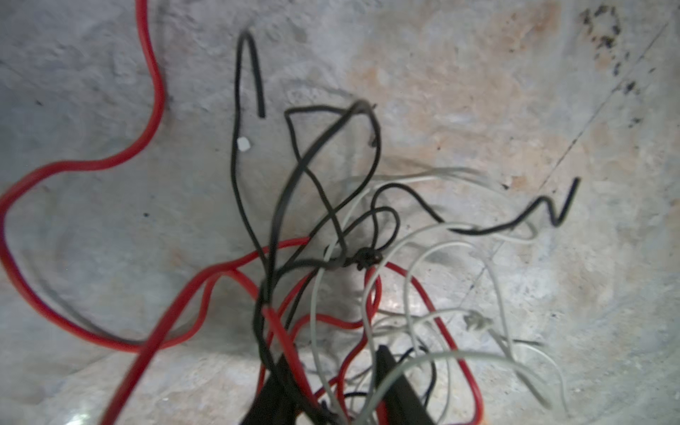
Q1. Checking: how far is point <570, 32> from my camera right now?
(a) 6 inches
(b) 3 inches
(c) 4 inches
A1. (c)

Q2. Estimate the distance between the camera and point <298, 171>.
(a) 4 inches
(b) 1 inch
(c) 2 inches
(d) 7 inches
A2. (a)

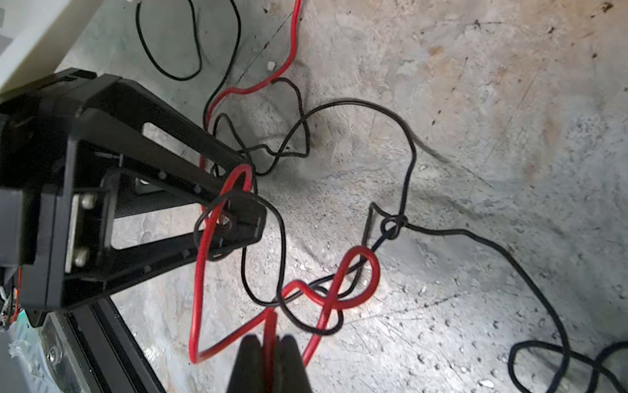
Q3. Checking: how far is point <273, 199> from my camera right now?
(a) 8 inches
(b) 12 inches
A3. (a)

Q4. Estimate the distance between the camera and point <547, 110>.
(a) 6 inches
(b) 4 inches
A4. (a)

